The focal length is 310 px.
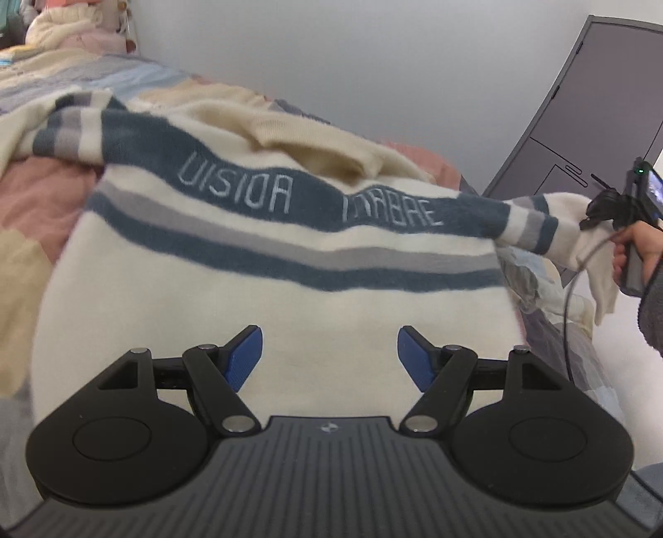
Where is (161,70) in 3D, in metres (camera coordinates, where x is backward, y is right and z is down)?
(-0.599, -0.441, -0.500)

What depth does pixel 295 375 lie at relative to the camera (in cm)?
20.0

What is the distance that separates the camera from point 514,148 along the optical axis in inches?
64.49

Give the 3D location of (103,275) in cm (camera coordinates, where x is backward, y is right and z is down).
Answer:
(-17.2, -15.8, 0.8)

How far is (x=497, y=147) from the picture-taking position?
1.641 metres

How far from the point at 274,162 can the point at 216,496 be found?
0.357m

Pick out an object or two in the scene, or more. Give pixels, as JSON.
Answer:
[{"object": "patchwork bed", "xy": [37, 194]}]

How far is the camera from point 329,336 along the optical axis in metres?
0.236

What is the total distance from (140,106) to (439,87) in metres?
1.535

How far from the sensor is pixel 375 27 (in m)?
1.240

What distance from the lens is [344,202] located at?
36.2cm

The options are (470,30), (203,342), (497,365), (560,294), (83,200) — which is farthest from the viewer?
(470,30)

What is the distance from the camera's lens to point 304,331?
23.0 centimetres

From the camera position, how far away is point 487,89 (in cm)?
142.1

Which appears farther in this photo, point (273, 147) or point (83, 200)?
point (273, 147)

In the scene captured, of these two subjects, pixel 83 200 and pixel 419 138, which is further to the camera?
pixel 419 138

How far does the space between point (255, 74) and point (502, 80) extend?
139.2 centimetres

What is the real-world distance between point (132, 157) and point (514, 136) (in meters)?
2.007
